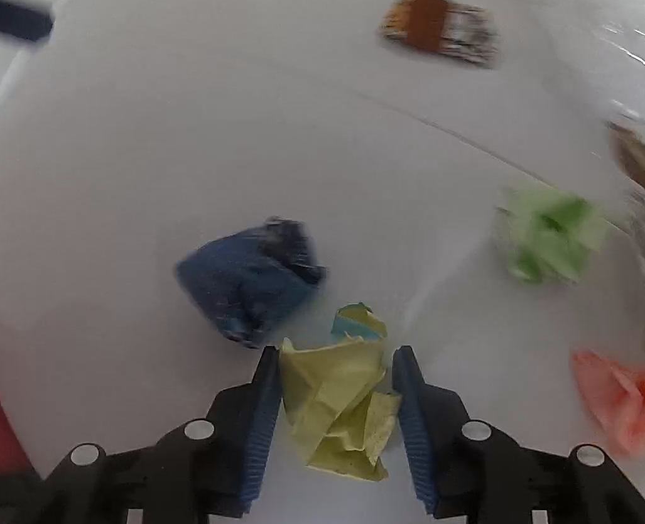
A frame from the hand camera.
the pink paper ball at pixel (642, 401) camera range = 102 millimeters
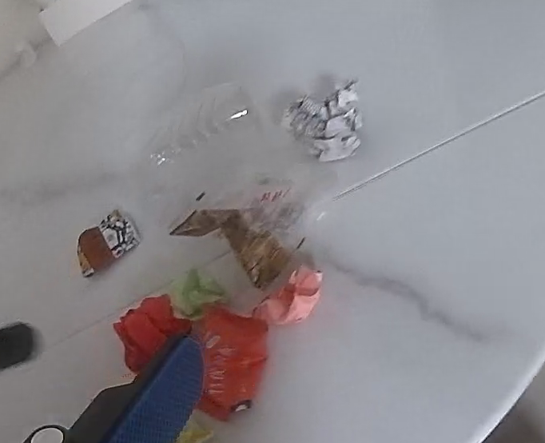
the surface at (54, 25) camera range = 850 millimeters
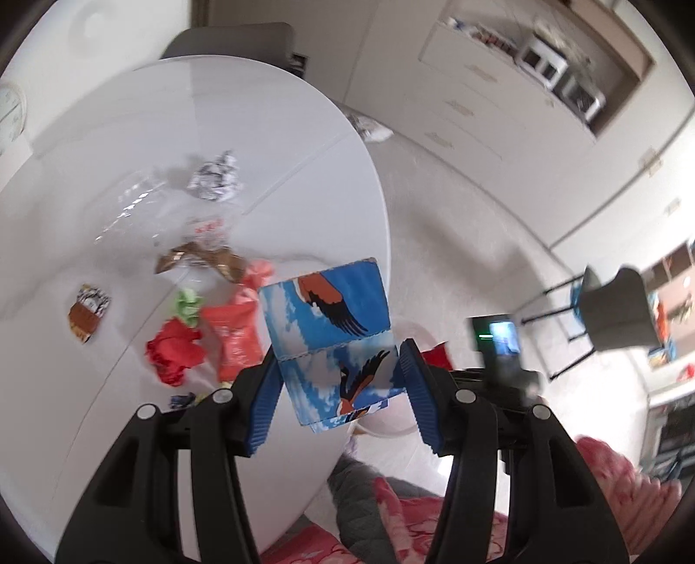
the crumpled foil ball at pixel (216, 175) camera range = 279 millimeters
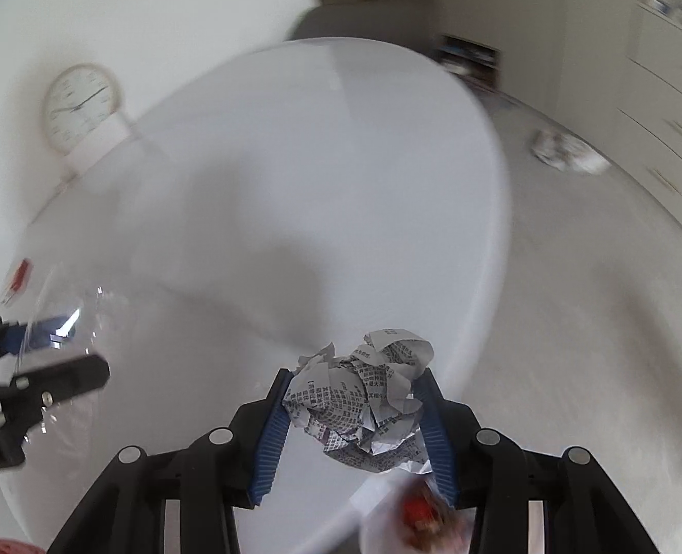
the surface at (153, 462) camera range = 60 millimeters
